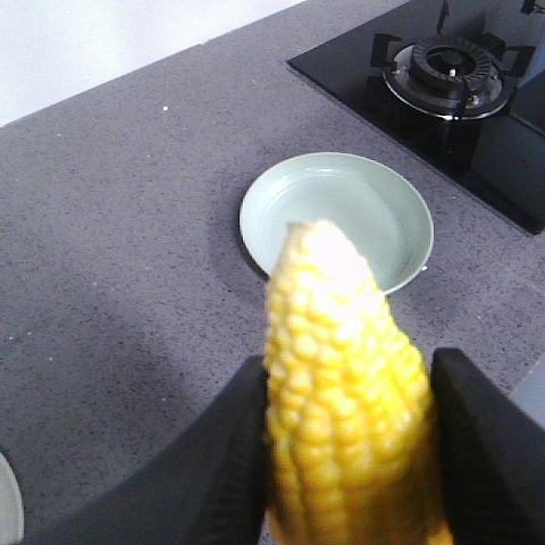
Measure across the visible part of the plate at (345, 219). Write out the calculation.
Actual size ≈ 20.0 cm
Edge pixels: (242, 203), (433, 234)
Size in pixels = sqrt((433 - 242)^2 + (234 - 203)^2) = 193 px
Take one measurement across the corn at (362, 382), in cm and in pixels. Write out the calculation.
Actual size ≈ 3.1 cm
Edge pixels: (268, 385), (428, 381)
Size in pixels = sqrt((428 - 268)^2 + (385 - 381)^2) = 160 px
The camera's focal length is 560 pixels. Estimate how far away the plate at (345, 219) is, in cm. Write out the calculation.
Distance = focal length * actual size / size in pixels = 560 * 20.0 / 193 = 58.0 cm
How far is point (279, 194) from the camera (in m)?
0.611
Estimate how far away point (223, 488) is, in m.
0.072
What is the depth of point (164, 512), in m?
0.065
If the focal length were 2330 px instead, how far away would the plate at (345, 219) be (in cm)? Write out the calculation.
Distance = focal length * actual size / size in pixels = 2330 * 20.0 / 193 = 241.5 cm
